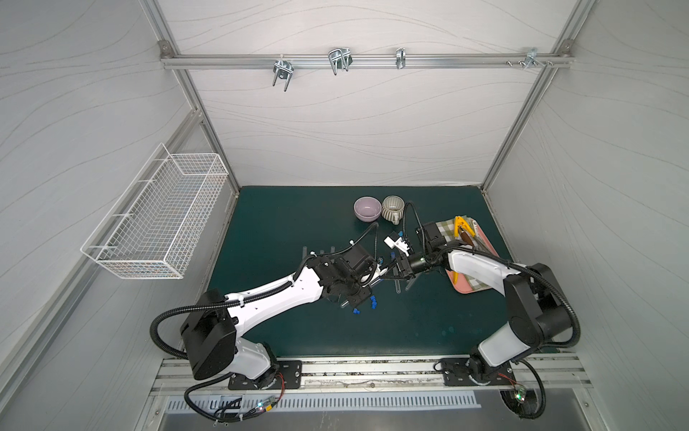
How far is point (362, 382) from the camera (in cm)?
74.0
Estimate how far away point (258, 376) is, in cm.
62.3
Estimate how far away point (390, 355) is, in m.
0.79
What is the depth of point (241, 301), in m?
0.44
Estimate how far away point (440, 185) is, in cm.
128.1
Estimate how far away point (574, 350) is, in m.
0.79
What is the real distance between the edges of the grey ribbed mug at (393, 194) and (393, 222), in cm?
13.0
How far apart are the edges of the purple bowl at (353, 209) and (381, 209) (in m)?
0.12
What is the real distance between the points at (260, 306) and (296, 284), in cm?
8.0
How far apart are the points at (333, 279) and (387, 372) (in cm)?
41.4
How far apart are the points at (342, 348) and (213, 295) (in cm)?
49.2
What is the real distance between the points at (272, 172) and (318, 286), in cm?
81.7
